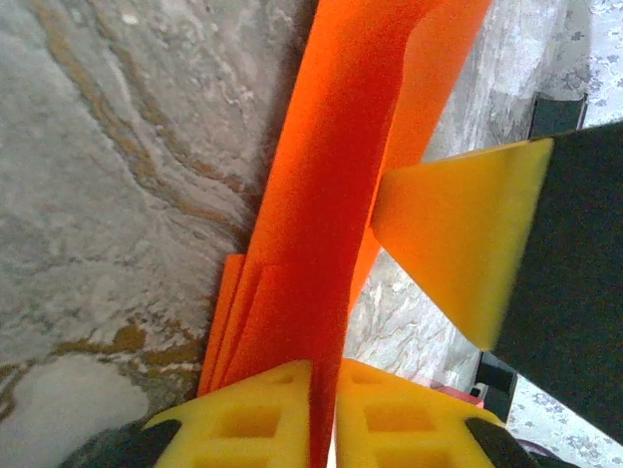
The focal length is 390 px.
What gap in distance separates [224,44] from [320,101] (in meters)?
0.024

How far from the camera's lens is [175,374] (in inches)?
2.69

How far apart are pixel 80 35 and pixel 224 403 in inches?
2.33

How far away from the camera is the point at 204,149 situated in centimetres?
6.3

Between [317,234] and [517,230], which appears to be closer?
[517,230]

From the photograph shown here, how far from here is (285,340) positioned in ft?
0.274

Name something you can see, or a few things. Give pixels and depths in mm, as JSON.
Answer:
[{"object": "folded layers", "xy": [330, 193], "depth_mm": 83}]

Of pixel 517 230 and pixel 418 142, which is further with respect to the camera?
pixel 418 142

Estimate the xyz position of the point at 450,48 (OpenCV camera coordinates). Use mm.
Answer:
(41, -55, 114)

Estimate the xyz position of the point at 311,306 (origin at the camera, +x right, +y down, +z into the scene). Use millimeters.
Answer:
(0, 16, 85)

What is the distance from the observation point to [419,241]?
0.077 meters

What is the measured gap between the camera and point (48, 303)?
48mm

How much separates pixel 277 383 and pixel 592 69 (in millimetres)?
631

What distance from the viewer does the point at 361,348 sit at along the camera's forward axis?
0.457 ft

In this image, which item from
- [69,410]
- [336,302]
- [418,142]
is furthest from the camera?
[418,142]

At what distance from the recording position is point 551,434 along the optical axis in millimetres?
649

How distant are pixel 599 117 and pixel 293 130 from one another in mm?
609

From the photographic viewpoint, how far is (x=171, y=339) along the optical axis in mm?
66
